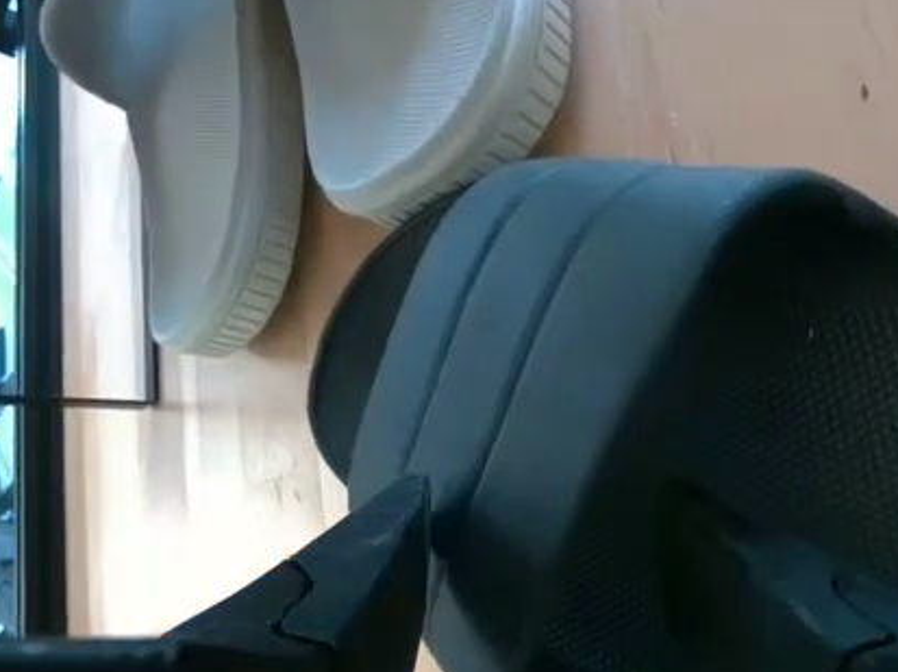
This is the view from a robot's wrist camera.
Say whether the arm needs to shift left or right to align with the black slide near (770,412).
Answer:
right
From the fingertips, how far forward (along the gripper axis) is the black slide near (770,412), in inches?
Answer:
about 0.3 in
